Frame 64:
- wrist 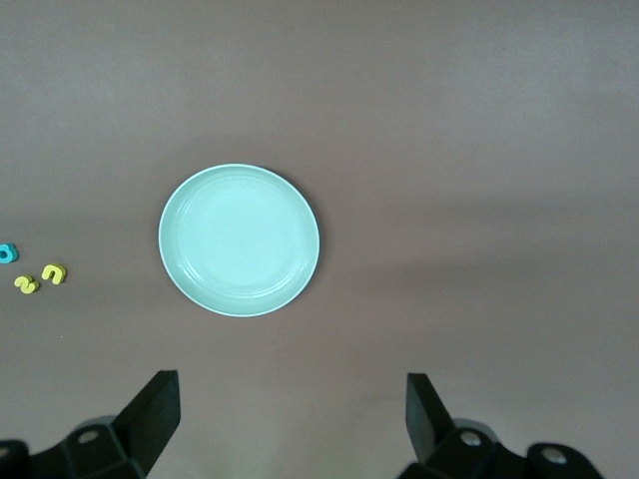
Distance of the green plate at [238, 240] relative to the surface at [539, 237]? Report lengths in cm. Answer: roughly 40 cm
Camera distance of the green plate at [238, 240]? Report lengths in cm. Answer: roughly 50 cm
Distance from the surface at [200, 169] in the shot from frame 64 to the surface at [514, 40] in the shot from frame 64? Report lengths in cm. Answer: roughly 41 cm
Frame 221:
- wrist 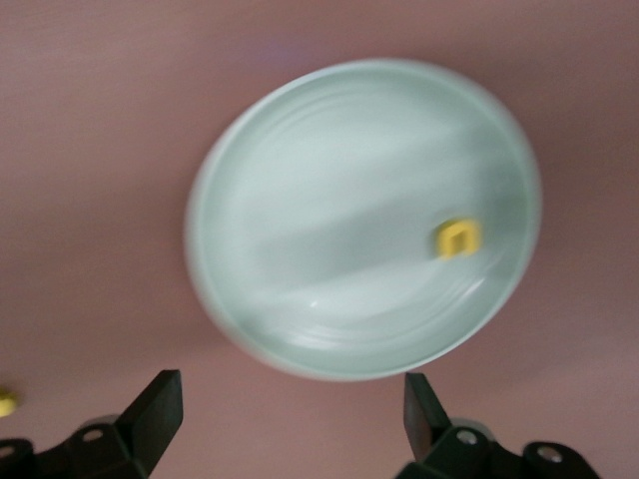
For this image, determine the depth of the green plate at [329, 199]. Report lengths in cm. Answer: roughly 23 cm
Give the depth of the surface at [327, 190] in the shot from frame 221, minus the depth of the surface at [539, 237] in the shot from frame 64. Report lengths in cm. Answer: -29 cm
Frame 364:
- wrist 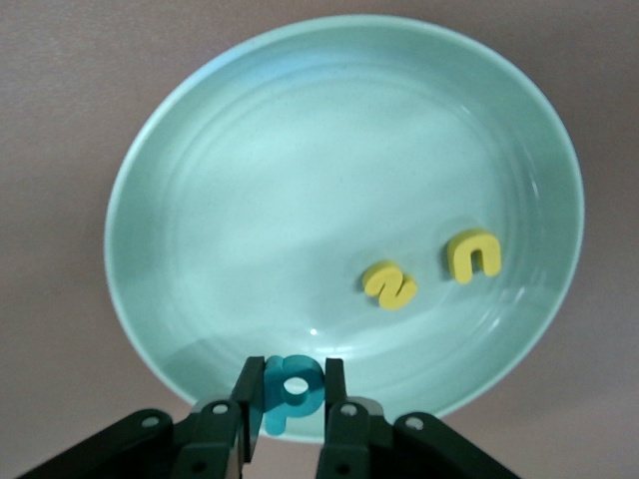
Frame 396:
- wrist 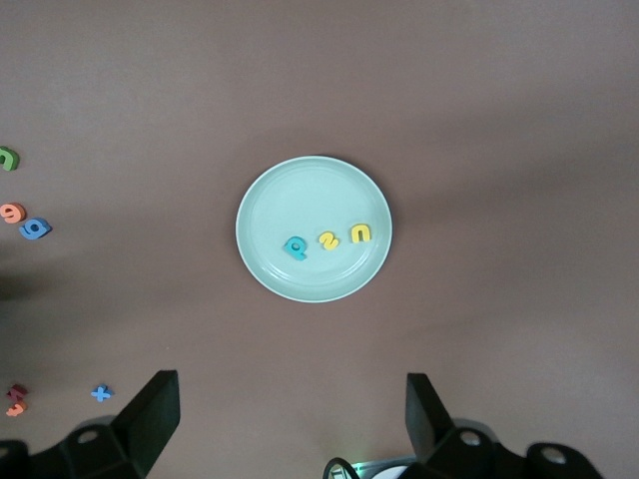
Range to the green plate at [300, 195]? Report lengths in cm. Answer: roughly 50 cm
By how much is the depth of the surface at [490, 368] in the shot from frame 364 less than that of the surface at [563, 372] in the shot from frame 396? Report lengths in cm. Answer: 41 cm
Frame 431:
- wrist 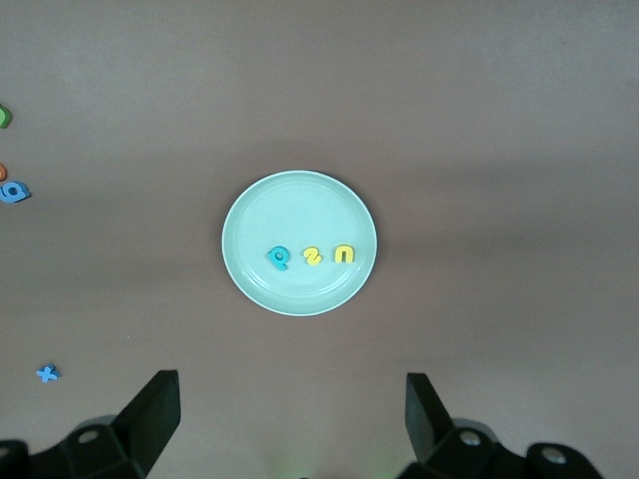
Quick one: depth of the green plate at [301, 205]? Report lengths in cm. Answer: roughly 50 cm
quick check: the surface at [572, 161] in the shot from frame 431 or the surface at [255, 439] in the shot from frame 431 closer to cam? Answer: the surface at [572, 161] in the shot from frame 431
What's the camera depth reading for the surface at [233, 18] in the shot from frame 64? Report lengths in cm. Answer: roughly 43 cm
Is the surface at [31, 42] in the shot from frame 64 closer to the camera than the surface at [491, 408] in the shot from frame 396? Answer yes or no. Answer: yes
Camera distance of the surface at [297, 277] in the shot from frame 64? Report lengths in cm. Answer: roughly 51 cm
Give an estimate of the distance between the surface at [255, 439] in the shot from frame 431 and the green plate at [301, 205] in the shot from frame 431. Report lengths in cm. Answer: roughly 40 cm
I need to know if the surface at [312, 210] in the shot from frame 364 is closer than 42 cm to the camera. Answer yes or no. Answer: yes
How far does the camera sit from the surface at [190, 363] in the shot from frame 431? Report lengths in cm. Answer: roughly 58 cm
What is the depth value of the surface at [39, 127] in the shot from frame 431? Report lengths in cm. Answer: roughly 47 cm
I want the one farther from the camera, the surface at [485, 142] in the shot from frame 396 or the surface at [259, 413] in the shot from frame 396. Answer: the surface at [259, 413] in the shot from frame 396
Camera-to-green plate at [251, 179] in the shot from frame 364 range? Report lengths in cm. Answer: roughly 16 cm
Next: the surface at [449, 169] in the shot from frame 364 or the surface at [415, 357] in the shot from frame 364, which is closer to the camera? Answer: the surface at [449, 169] in the shot from frame 364
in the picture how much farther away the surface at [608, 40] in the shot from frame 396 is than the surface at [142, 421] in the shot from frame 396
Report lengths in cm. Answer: roughly 32 cm
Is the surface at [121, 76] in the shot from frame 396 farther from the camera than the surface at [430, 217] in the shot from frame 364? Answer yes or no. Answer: yes
